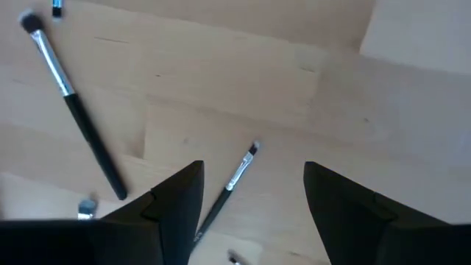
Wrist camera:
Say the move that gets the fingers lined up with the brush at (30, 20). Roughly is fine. 13 centimetres left; 7 centimetres up
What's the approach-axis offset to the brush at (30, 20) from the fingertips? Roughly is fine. Approximately 6 centimetres
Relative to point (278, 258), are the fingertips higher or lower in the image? Higher
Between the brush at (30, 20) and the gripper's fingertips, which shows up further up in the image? The brush at (30, 20)
